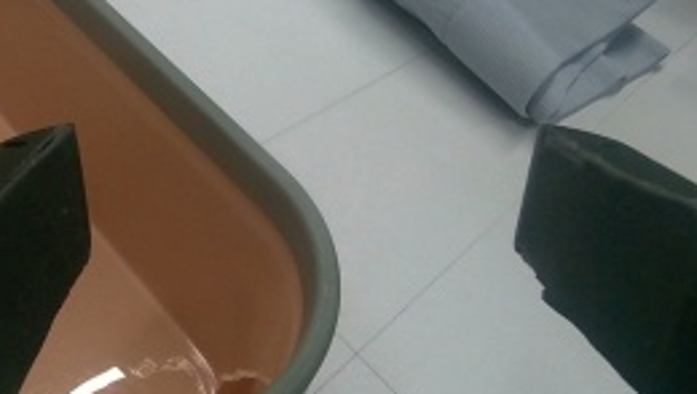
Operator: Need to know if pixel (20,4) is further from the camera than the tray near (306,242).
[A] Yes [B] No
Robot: A
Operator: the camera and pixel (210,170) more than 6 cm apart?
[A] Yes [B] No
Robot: A
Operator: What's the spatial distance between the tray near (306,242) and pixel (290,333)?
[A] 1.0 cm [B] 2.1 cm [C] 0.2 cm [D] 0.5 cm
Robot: B
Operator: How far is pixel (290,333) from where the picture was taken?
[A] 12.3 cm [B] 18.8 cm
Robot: A
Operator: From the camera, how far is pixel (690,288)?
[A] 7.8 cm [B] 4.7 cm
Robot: A
